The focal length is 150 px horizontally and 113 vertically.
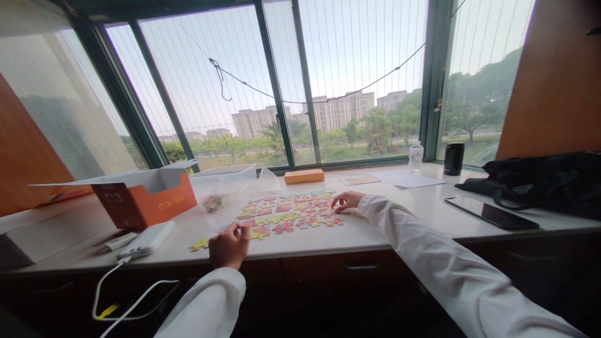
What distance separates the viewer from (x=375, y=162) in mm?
1058

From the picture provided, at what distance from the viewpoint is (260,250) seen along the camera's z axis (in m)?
0.358

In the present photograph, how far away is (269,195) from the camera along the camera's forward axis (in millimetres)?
709

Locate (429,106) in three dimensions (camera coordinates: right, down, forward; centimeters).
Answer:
(78.1, -50.9, 95.1)

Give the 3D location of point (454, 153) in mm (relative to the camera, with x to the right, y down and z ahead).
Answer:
(715, -86, 725)

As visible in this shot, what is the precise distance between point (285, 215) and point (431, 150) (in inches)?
45.90

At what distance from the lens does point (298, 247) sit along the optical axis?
353 millimetres

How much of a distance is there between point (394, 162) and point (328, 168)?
1.608ft

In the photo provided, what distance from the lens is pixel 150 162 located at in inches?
40.35

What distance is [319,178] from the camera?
85.1cm

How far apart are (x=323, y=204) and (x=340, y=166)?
59.2 centimetres

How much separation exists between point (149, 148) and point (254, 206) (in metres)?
1.003

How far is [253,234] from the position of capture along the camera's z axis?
416 millimetres

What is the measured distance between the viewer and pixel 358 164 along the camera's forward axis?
1086 millimetres

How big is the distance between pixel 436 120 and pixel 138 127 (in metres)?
1.949

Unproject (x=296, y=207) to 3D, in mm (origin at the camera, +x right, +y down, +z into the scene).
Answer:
(-41, 202, 550)

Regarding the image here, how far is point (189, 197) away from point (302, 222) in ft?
1.786

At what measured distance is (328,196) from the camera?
0.625 metres
